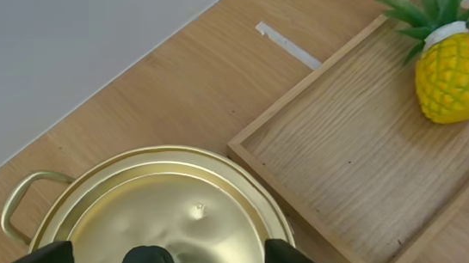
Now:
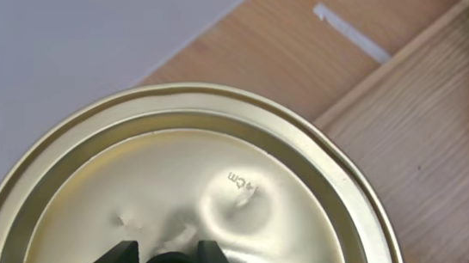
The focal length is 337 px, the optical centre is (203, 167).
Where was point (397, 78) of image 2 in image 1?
[329, 83]
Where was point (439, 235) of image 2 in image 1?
[369, 222]
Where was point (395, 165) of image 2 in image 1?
[328, 160]
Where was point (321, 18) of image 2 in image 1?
[262, 34]
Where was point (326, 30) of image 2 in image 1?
[267, 44]
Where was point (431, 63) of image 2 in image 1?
[359, 69]
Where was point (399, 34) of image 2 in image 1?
[332, 46]
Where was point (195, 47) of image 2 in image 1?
[149, 62]
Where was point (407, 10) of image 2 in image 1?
[338, 25]
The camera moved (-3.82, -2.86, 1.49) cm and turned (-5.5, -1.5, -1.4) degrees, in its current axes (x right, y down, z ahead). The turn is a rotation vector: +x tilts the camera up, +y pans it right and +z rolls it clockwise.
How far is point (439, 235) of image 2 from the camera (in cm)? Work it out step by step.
Match in image 1: (369, 222)
Lens distortion: small
Without the rotation = (369, 222) rotated by (5.5, 1.5, 1.4) degrees = (377, 194)
Disparity in x = 377 - 439 = -62 px
Pixels from centre = 377 - 203 = 174 px
Depth = (focal length * move right - pixels from centre * move ahead) / disparity = (337 * (-3.82) - 174 * 1.49) / (-62) = (-1287.34 - 259.26) / (-62) = -1546.6 / (-62) = 24.9 cm
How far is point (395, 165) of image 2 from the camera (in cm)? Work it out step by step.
Match in image 1: (328, 160)
Lens distortion: small
Without the rotation = (328, 160) rotated by (5.5, 1.5, 1.4) degrees = (339, 130)
Disparity in x = 339 - 395 = -56 px
Pixels from centre = 339 - 203 = 136 px
Depth = (focal length * move right - pixels from centre * move ahead) / disparity = (337 * (-3.82) - 136 * 1.49) / (-56) = (-1287.34 - 202.64) / (-56) = -1489.98 / (-56) = 26.6 cm
